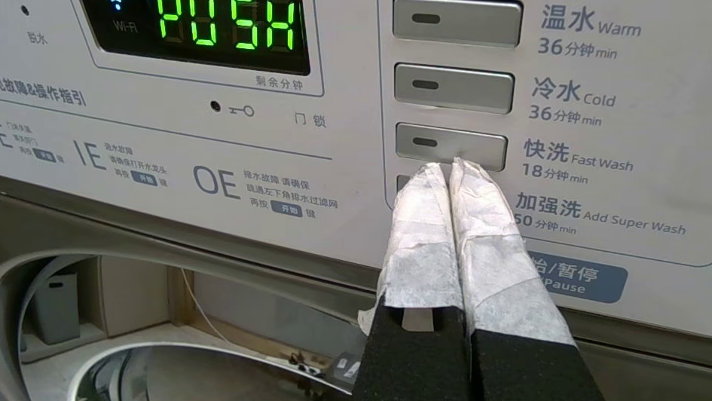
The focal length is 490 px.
Given pixel 400,29 and pixel 224,114, return the one closer to the camera.
pixel 400,29

Work out how far pixel 542,126 is from the camera's viewpoint. In metres, please. Just the number.
0.130

Straight-line distance, pixel 224,114 to pixel 203,246? In metres, please. Just the number.
0.056

Quick one: depth of pixel 329,282? In metres, please. Just the number.
0.183

